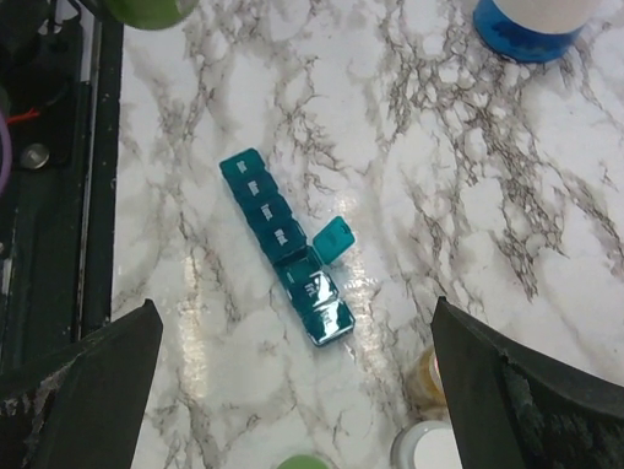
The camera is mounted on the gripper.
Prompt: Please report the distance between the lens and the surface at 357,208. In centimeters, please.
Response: I'd say 47 cm.

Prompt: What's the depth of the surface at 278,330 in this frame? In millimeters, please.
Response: 422 mm, roughly.

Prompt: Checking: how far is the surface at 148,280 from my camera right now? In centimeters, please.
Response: Depth: 45 cm.

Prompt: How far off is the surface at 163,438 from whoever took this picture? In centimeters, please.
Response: Roughly 39 cm from the viewpoint.

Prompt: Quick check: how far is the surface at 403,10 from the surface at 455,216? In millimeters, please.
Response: Close to 267 mm.

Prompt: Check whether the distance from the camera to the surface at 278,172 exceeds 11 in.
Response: yes

